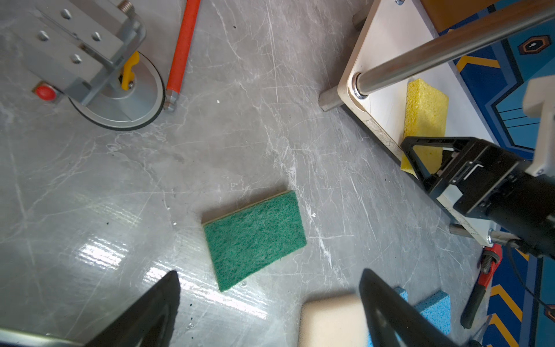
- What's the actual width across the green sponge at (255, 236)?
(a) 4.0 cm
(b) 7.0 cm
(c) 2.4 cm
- b
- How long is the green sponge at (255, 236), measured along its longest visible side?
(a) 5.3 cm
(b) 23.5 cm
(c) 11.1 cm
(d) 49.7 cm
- c
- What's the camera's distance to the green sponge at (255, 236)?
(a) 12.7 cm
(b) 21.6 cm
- b
